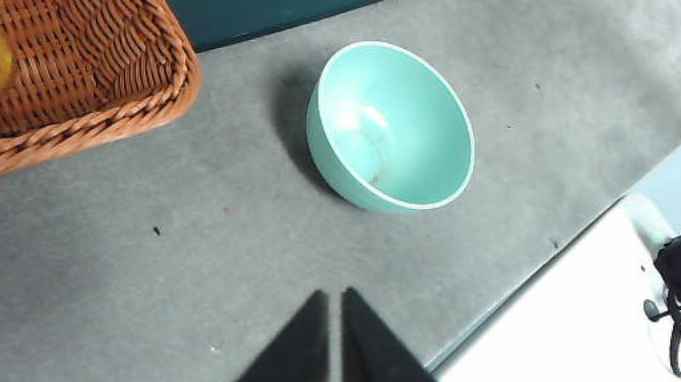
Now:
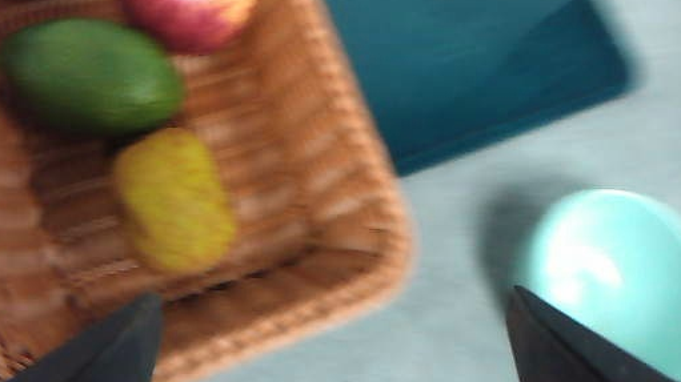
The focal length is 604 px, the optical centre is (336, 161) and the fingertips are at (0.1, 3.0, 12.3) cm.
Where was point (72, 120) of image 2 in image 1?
out of view
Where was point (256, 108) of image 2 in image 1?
out of view
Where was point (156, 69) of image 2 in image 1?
out of view
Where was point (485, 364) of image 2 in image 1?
[283, 205]
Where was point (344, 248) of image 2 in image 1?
[133, 89]
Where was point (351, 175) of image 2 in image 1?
[132, 19]
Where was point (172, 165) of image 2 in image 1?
out of view
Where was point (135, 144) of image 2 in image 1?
out of view
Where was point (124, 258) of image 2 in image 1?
out of view
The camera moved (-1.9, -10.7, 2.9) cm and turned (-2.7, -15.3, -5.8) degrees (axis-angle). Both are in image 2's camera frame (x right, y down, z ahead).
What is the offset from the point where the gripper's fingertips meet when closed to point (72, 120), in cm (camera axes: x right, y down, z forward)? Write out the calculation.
Match in image 1: out of view, so can't triangulate
Depth ≈ 28.6 cm
Right of the camera = (x - centre x) · depth / focal length = (72 - 336) · 28.6 / 604 = -12.5 cm
Down from the camera = (y - centre y) · depth / focal length = (120 - 161) · 28.6 / 604 = -1.9 cm
From the fingertips = (right, down, depth) - fingertips = (-12.5, -1.9, 28.6) - (0.1, 3.0, 12.3) = (-12.6, -4.9, 16.3) cm
Would the fingertips close on that exact spot? no
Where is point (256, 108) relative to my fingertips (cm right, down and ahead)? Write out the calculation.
Match in image 1: out of view, so can't triangulate
Depth ≈ 35.9 cm
Right of the camera = (x - centre x) · depth / focal length = (256 - 336) · 35.9 / 604 = -4.8 cm
Down from the camera = (y - centre y) · depth / focal length = (108 - 161) · 35.9 / 604 = -3.2 cm
From the fingertips = (right, down, depth) - fingertips = (-4.8, -3.2, 35.9) - (0.1, 3.0, 12.3) = (-4.9, -6.2, 23.6) cm
Would the fingertips close on that exact spot? no
